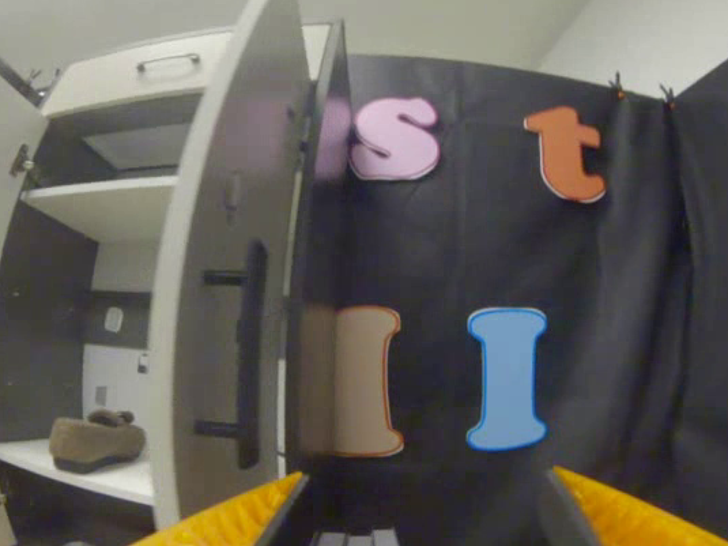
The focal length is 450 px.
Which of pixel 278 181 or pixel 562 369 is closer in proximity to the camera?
pixel 278 181

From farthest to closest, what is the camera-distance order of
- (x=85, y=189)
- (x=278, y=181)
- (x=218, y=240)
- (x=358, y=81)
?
(x=358, y=81)
(x=85, y=189)
(x=278, y=181)
(x=218, y=240)

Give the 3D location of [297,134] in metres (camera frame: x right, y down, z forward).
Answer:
(-0.085, -0.192, 0.505)

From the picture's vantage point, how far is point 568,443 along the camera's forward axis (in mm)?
731

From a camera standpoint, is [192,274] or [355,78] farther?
[355,78]

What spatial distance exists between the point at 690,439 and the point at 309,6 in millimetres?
2448

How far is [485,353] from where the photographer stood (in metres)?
0.79

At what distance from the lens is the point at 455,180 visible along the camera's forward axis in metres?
0.89

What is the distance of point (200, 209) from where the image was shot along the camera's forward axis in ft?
0.81

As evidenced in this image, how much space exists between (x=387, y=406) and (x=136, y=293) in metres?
0.55

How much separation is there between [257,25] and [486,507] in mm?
913

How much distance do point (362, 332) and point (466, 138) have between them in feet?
1.76

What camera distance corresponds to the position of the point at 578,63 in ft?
5.25

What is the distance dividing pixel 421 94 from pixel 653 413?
0.99 meters

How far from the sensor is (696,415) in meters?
0.67

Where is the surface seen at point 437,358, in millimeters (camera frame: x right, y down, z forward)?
(137, 183, 795)

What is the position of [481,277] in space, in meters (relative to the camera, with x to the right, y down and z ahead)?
(0.230, 0.008, 0.833)

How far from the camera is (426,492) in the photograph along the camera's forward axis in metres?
0.73

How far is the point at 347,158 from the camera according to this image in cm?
91.5

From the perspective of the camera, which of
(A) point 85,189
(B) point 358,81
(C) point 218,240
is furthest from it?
(B) point 358,81

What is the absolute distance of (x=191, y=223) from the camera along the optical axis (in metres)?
0.23

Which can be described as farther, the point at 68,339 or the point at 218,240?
the point at 68,339

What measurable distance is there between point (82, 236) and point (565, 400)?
41.48 inches
